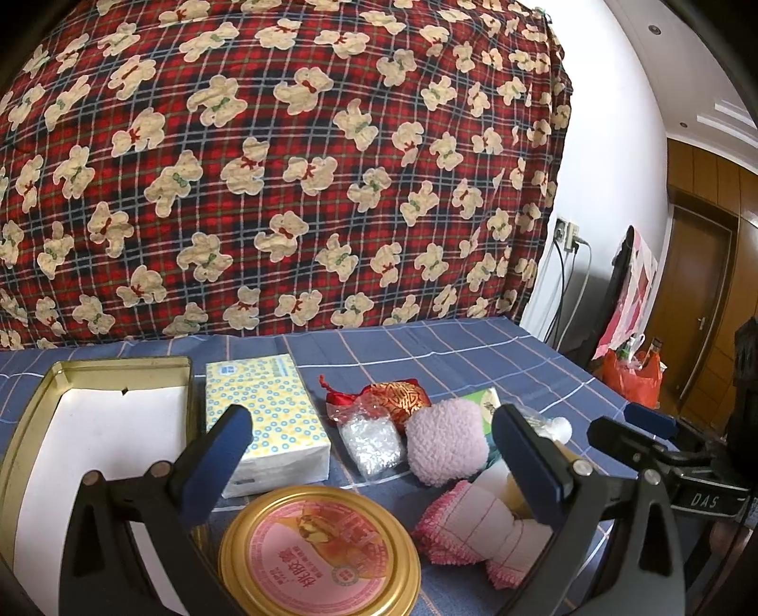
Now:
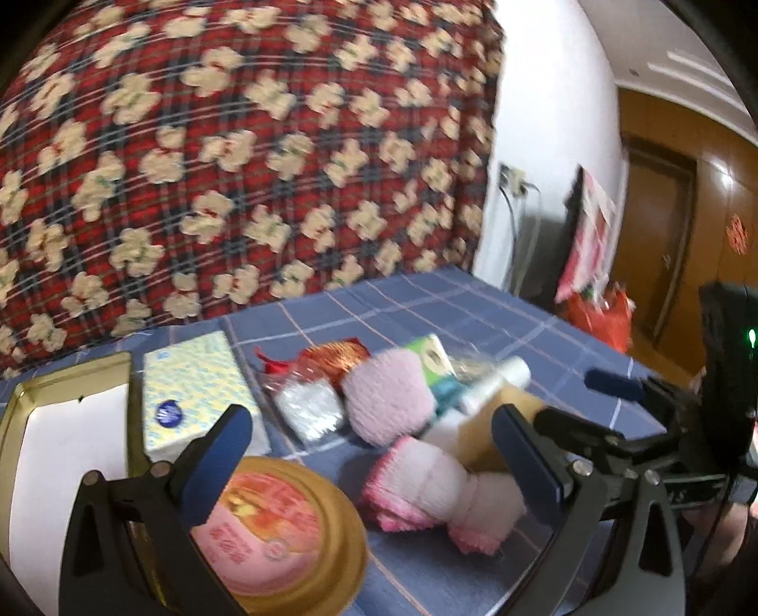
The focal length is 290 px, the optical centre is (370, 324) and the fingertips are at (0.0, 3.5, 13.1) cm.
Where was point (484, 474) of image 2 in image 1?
[527, 520]
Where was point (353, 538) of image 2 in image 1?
[413, 568]
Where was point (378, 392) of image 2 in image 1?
[440, 437]
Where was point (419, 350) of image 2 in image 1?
[479, 401]
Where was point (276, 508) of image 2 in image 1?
[347, 537]
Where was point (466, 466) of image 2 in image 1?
[513, 512]
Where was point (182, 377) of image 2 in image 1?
[249, 396]
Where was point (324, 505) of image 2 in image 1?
[392, 538]
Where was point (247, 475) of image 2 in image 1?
[318, 503]
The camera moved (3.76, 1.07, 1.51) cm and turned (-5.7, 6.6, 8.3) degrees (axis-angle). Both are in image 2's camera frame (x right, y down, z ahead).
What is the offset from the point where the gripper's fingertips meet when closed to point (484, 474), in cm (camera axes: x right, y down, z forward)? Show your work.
Same point in image 1: (527, 520)
Lens distortion: too large to triangulate
Depth by eye ≈ 15.7 cm
Right of the camera ≈ 7.3 cm
Down from the camera ≈ 9.6 cm
From the fingertips = (right, down, depth) - fingertips = (7.3, 9.6, 15.7) - (0.0, 3.5, 13.1) = (7.3, 6.1, 2.6) cm
If I closed now, would that point be between the fingertips? no
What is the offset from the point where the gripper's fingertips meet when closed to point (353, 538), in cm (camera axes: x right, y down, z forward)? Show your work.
Same point in image 1: (413, 568)
Lens distortion: too large to triangulate
Depth by eye ≈ 12.3 cm
Right of the camera ≈ -0.9 cm
Down from the camera ≈ 11.3 cm
From the fingertips = (right, down, depth) - fingertips = (-0.9, 11.3, 12.3) - (0.0, 3.5, 13.1) = (-0.9, 7.8, -0.8) cm
If I closed now, would that point be between the fingertips? no
